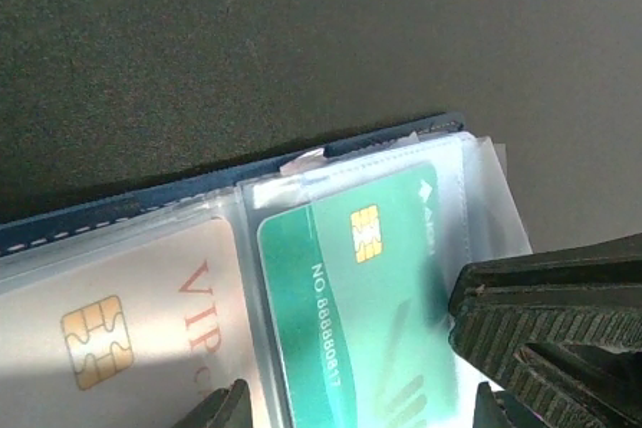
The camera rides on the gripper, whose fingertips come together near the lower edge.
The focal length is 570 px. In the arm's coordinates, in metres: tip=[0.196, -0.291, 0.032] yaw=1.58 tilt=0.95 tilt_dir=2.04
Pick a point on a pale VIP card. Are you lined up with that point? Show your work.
Pale VIP card: pixel (39, 385)
Spot straight below the gripper: (287, 393)
Error right in the image ≈ -0.045 m
Error up in the image ≈ 0.014 m
Image right, in the arm's axes = (cos(yaw), sin(yaw)) = (cos(1.58), sin(1.58)) = (-0.009, 1.000)
Image up, in the arm's axes = (-sin(yaw), cos(yaw)) = (-1.000, -0.009)
Move = error right * image right + error up * image up = -0.045 * (-0.009, 1.000) + 0.014 * (-1.000, -0.009) = (-0.014, -0.045) m
Goal = tip + move = (0.196, -0.291) + (-0.014, -0.045) = (0.182, -0.336) m
Distance to move = sqrt((-0.014)^2 + (-0.045)^2) = 0.047 m
Lined up (within 0.02 m)? 0.047 >= 0.02, so no
